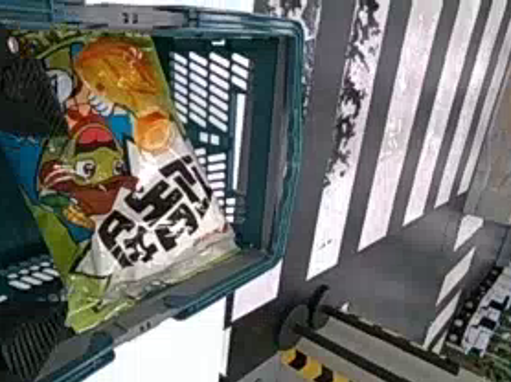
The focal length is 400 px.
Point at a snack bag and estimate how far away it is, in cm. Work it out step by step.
Location: (131, 223)
Opposite edges: (25, 193), (181, 128)
Span in pixels = sqrt((181 - 25)^2 + (193 - 128)^2) = 169 px
True span ≈ 12.9 cm
Distance = focal length * true span / span in pixels = 400 * 12.9 / 169 = 30.5 cm
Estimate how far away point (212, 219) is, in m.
0.324
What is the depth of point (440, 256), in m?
5.349
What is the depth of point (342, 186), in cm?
254.2
